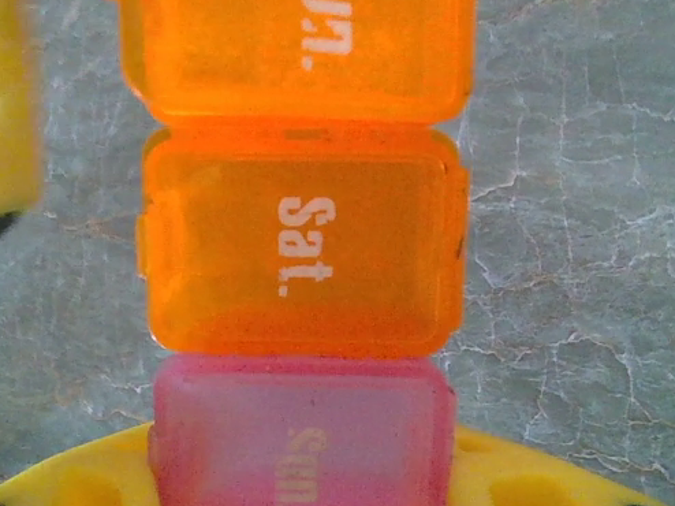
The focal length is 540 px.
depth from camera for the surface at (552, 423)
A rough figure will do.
It's roughly 18 centimeters from the lens.
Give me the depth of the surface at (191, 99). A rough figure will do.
The depth is 6 centimeters.
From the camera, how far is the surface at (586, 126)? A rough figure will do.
The depth is 19 centimeters.
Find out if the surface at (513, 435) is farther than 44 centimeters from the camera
no
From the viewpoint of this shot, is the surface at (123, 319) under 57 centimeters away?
yes
